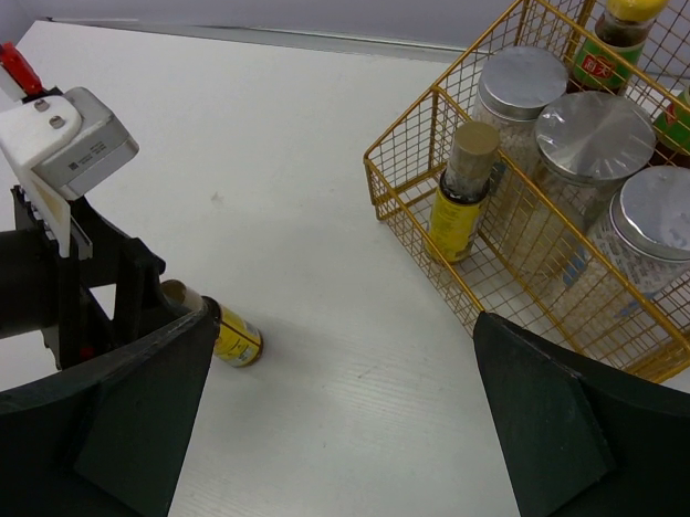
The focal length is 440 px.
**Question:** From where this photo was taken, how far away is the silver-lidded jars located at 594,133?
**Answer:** 26.3 cm

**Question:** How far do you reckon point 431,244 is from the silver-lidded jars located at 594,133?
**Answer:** 13.0 cm

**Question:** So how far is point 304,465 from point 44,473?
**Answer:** 34.9 cm

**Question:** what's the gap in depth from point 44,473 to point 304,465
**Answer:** 31.5 cm

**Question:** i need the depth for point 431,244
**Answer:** 33.6 cm

